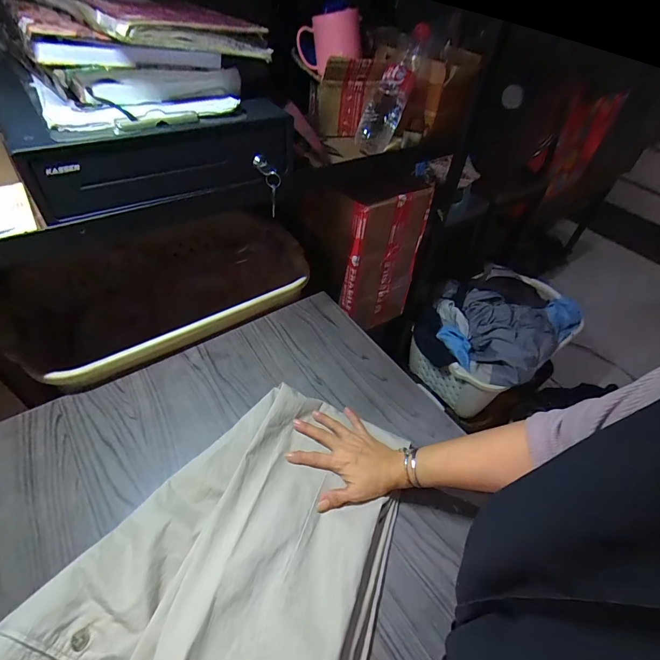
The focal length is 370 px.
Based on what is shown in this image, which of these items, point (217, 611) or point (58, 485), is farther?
point (58, 485)

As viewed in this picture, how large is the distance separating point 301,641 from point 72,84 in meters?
0.654

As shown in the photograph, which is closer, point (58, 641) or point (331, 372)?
point (58, 641)

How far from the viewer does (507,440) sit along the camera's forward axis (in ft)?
1.383

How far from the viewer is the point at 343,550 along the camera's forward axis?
1.501 feet

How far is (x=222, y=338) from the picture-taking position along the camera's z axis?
71.0 centimetres

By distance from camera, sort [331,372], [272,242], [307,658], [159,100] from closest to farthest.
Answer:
[307,658], [159,100], [331,372], [272,242]

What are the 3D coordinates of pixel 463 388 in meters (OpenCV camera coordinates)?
(0.422, 0.184, 1.160)

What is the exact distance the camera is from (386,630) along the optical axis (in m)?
0.432

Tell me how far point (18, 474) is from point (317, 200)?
28.87 inches

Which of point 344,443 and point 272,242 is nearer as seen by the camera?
point 344,443

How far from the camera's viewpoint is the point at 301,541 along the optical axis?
1.509 feet

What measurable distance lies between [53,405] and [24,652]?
33.2cm

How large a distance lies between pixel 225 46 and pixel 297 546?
634 mm

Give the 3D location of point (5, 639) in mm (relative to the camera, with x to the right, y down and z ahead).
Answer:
(-310, 296, 352)

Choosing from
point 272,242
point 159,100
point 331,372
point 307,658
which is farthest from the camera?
point 272,242

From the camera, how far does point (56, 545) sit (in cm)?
45.9

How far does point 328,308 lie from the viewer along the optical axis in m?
0.791

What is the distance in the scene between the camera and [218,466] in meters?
0.519

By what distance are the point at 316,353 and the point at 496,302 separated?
73.4 cm

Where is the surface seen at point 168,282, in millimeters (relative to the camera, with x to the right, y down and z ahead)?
(-392, -116, 892)

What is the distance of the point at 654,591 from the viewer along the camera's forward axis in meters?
0.171

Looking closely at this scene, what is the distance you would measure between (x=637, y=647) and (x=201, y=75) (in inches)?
26.05
